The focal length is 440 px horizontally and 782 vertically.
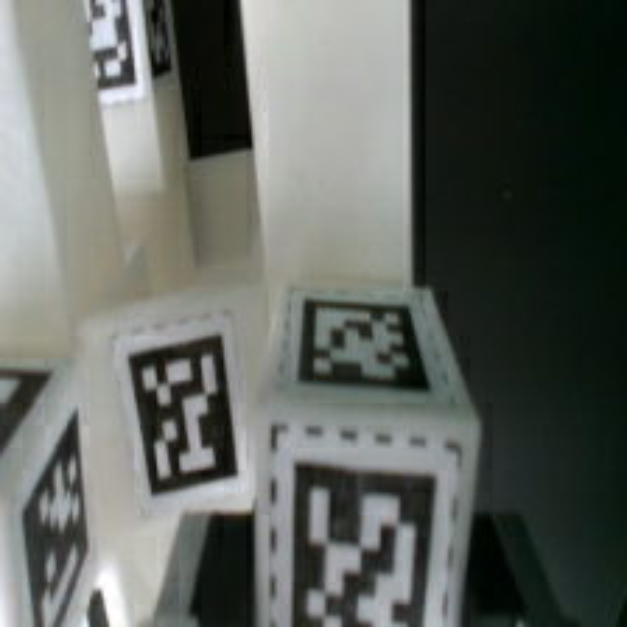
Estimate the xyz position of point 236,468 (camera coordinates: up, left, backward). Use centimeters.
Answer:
(-2.0, 1.8, -10.0)

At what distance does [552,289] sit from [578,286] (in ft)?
0.04

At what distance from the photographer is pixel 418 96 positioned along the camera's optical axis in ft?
0.60

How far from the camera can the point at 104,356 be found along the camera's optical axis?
0.10 meters

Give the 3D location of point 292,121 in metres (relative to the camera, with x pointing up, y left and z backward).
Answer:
(0.021, 0.005, -0.088)

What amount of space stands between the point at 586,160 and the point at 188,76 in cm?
16.8

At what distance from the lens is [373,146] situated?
89 mm

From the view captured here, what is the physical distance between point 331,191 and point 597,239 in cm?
16.2

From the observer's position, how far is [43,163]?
92 millimetres

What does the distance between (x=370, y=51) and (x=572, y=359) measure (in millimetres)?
170

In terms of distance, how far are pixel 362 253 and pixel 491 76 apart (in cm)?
11.7

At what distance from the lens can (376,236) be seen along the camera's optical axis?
92mm

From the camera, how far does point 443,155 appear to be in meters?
0.19

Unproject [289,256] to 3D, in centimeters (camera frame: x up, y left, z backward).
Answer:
(0.6, 0.6, -9.4)

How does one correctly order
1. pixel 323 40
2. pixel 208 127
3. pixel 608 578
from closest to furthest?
1. pixel 323 40
2. pixel 208 127
3. pixel 608 578

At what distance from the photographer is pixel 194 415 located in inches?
3.85

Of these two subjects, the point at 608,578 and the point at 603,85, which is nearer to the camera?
the point at 603,85

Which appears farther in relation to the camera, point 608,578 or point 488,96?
point 608,578

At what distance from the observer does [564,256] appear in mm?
198

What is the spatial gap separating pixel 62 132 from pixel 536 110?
0.567ft

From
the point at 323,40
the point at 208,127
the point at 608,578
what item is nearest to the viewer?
the point at 323,40

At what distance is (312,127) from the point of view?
8.9 cm

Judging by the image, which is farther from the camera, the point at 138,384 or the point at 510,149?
the point at 510,149
